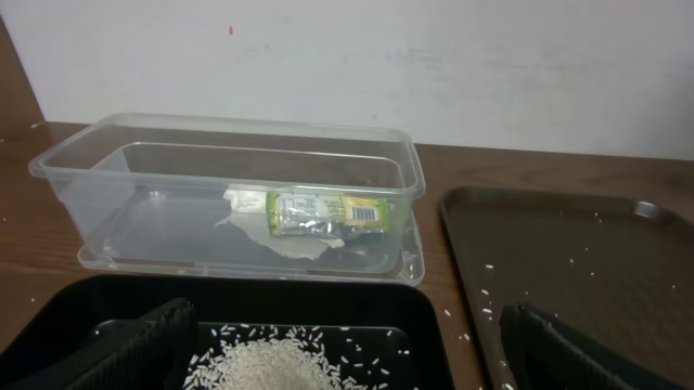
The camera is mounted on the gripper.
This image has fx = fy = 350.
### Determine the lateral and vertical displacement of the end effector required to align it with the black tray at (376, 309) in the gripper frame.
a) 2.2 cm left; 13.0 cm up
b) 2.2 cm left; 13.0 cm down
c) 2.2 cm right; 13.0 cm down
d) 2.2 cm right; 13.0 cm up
c

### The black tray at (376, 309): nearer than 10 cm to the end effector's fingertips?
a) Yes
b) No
b

